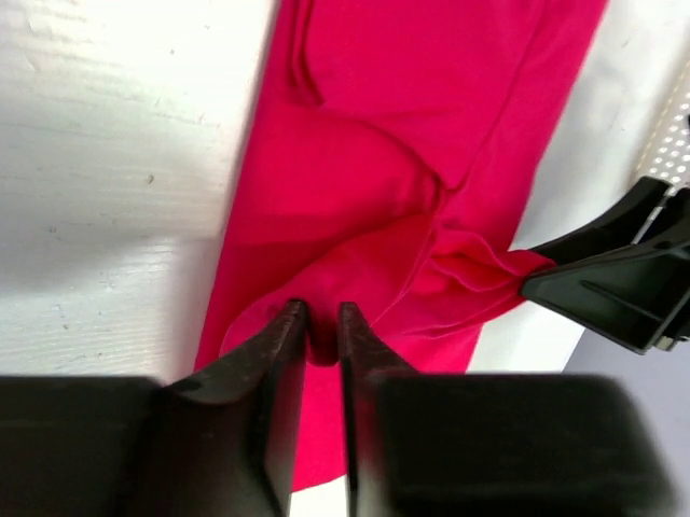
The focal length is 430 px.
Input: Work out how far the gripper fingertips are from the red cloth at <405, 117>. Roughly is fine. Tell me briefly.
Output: Something like 10 centimeters.
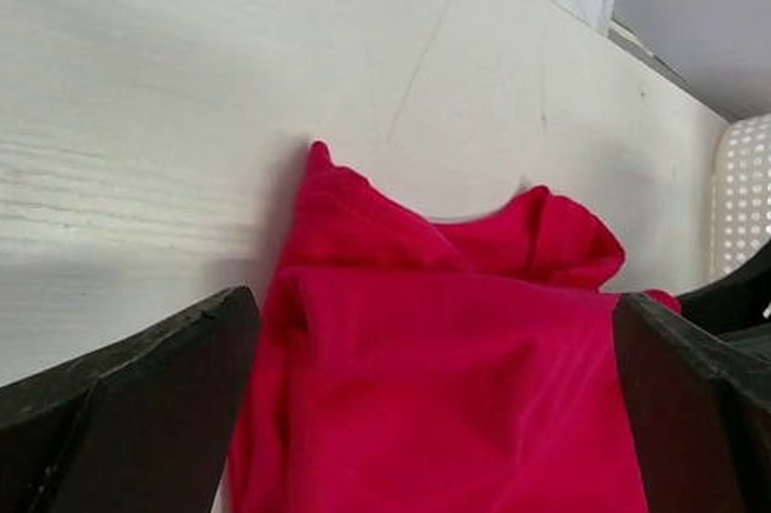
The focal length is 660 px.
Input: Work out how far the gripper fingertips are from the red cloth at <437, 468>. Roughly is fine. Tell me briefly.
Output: Something like 12 centimeters.
